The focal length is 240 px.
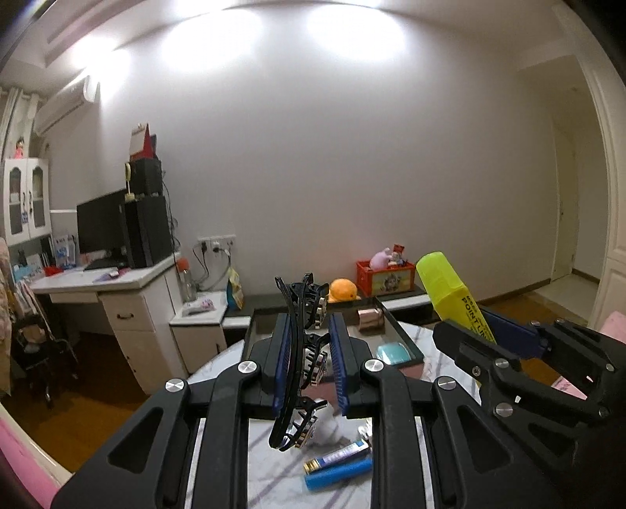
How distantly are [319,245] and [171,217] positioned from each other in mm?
948

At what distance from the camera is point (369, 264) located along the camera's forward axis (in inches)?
55.60

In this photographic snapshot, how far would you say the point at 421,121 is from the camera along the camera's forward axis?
4.358ft

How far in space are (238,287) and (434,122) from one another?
5.633 ft

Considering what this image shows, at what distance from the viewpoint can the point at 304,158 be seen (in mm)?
1327

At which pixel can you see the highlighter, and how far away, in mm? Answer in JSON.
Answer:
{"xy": [454, 289], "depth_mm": 111}

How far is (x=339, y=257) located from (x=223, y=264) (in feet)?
2.343

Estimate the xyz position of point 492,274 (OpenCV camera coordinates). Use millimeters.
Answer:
(1652, 145, 1681)

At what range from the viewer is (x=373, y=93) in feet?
4.131

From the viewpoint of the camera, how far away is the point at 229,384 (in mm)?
70

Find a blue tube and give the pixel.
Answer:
(338, 475)

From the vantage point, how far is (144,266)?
3.429ft

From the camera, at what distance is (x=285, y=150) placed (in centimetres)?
130.3

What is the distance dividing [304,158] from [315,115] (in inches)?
11.41

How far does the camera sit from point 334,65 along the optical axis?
1188 mm

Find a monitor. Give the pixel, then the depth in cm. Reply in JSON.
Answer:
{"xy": [102, 231], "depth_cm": 111.6}

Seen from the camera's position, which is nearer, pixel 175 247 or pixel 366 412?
pixel 366 412

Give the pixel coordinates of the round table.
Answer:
(270, 470)

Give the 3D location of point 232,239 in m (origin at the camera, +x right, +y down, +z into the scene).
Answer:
(-0.451, -0.109, 1.397)

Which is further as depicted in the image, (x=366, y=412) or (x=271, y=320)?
(x=271, y=320)
